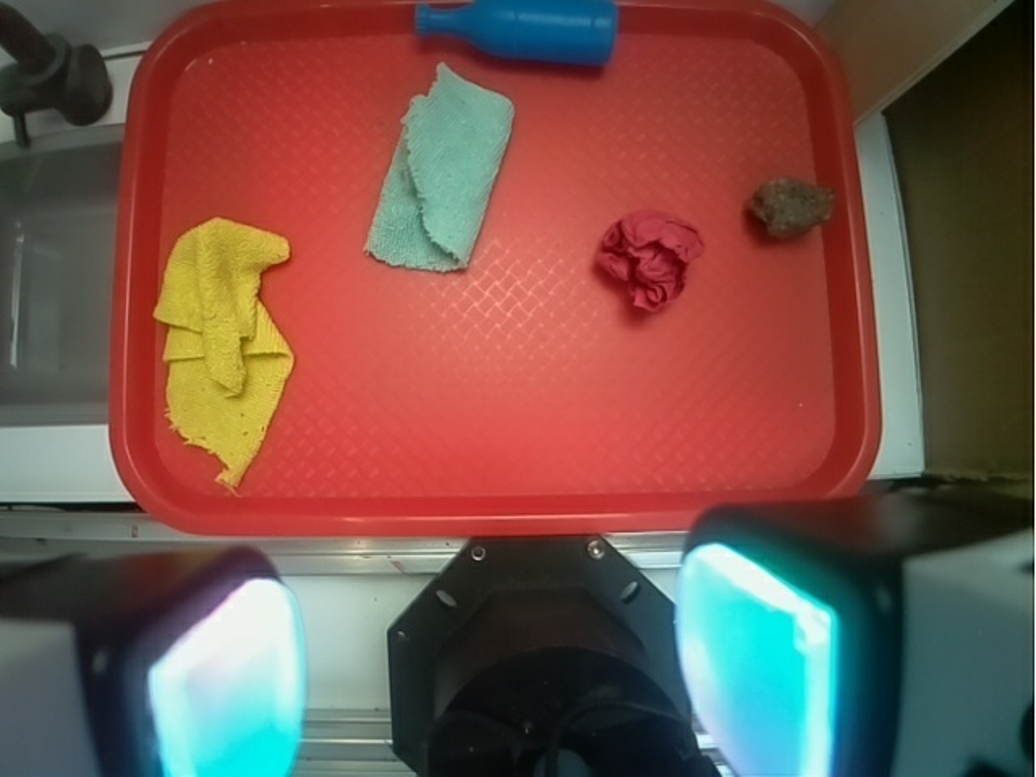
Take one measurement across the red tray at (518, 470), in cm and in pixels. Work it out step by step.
Physical size ≈ 41.0 cm
Edges: (117, 268), (866, 268)
Size in pixels = 866 - 117 = 749 px
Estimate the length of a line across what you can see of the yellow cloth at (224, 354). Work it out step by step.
Physical size ≈ 14.1 cm
Edges: (219, 217), (230, 489)
Size in pixels = √((230 - 219)² + (489 - 217)²) = 272 px
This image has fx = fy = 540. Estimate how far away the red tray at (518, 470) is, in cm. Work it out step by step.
Depth = focal length · physical size / size in pixels = 540 · 41.0 / 749 = 29.6 cm
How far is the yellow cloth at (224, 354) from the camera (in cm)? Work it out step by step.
Depth = focal length · physical size / size in pixels = 540 · 14.1 / 272 = 28.0 cm
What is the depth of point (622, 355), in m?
0.29
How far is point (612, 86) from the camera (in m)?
0.30
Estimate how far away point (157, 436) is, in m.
0.28
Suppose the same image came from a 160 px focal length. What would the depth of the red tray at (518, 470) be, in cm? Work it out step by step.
Depth = focal length · physical size / size in pixels = 160 · 41.0 / 749 = 8.8 cm
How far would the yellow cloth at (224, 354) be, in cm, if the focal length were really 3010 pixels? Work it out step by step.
Depth = focal length · physical size / size in pixels = 3010 · 14.1 / 272 = 156.0 cm
